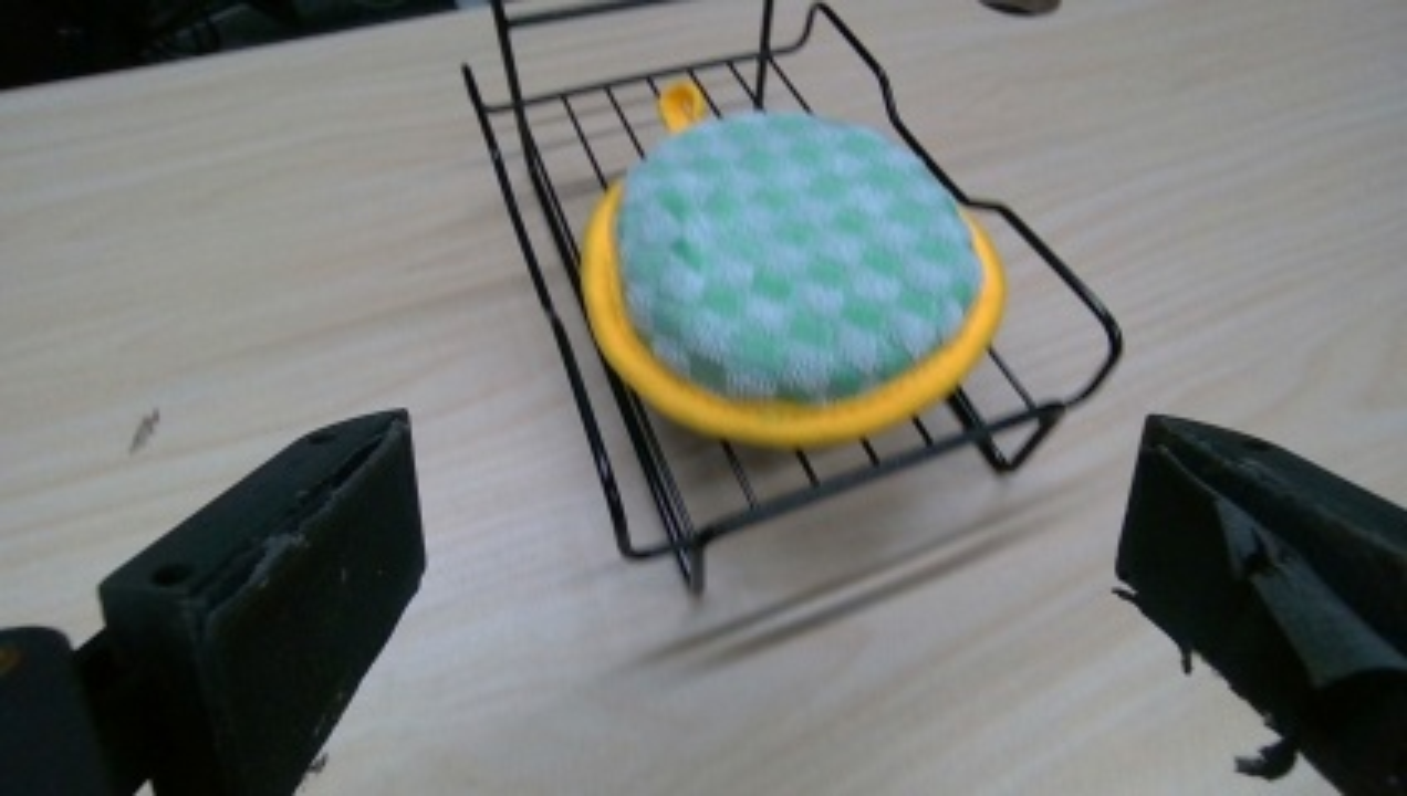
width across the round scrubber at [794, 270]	11.6 cm
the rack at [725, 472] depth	23.0 cm
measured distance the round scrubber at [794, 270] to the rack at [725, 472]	7.1 cm
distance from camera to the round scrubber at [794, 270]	19.3 cm
